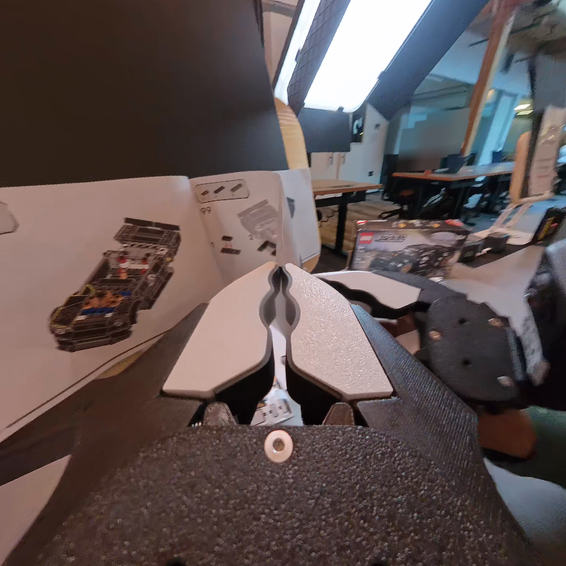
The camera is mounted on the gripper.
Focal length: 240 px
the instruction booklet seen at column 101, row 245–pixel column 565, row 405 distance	0.302m.
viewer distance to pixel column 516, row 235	1.004m.
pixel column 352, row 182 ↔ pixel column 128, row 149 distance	2.430m.
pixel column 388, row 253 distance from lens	0.600m.
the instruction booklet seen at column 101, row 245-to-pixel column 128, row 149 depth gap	0.026m.
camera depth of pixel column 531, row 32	4.998m.
